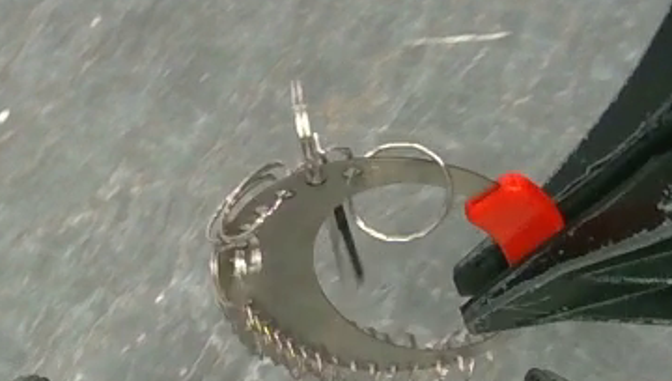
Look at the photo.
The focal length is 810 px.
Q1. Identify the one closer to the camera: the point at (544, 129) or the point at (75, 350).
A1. the point at (75, 350)

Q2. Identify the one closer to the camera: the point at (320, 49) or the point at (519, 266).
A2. the point at (519, 266)

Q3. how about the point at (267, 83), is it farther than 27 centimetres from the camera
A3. yes

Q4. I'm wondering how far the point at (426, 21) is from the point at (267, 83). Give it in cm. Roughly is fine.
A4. 12 centimetres

